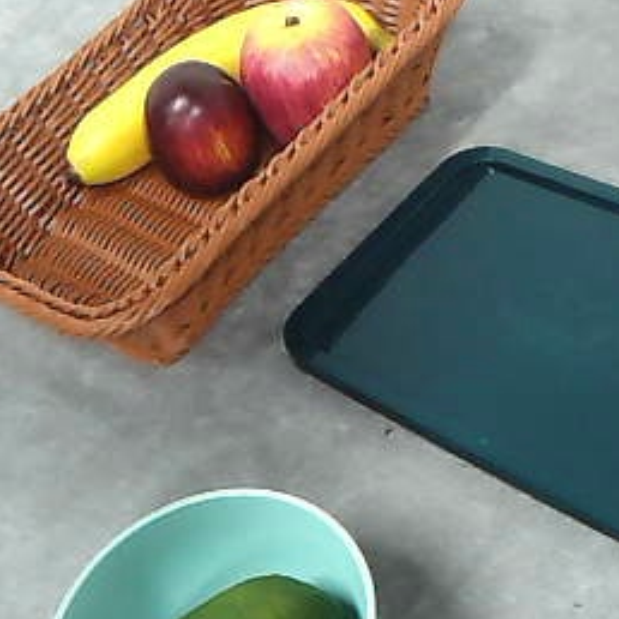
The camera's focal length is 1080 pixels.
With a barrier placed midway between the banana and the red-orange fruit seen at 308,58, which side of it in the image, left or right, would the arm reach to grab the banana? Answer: left
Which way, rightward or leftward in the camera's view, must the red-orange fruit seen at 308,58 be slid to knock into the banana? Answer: leftward
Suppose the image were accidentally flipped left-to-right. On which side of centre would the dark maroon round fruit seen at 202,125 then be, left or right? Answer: right
